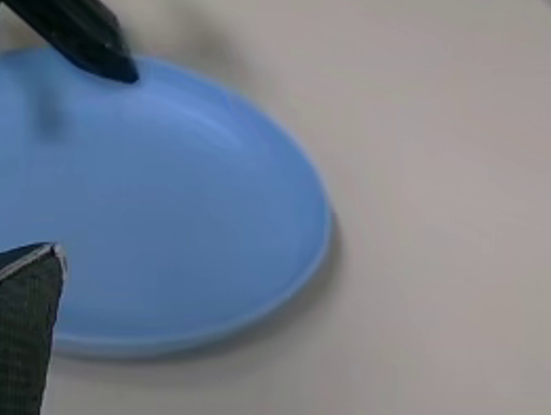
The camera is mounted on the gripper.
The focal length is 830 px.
What is the distance between the camera and pixel (120, 100) in inches? Answer: I'd say 16.4 inches.
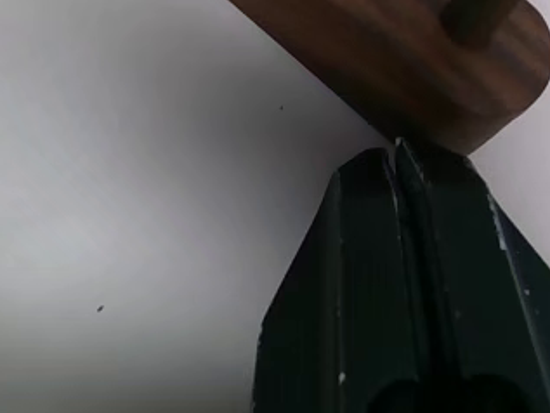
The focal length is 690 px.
What is the distance between the camera and pixel (301, 45) in inches? Answer: I'd say 3.9 inches.
